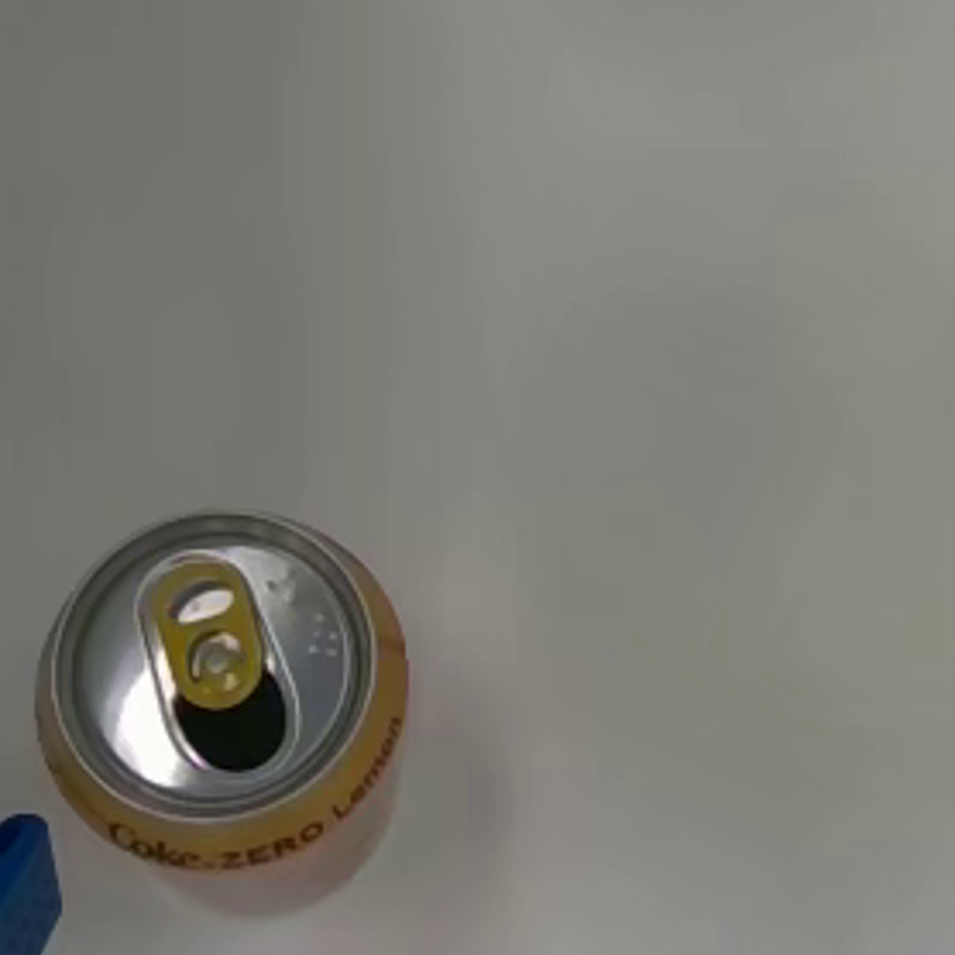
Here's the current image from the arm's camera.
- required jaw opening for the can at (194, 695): 6 cm
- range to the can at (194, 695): 23 cm
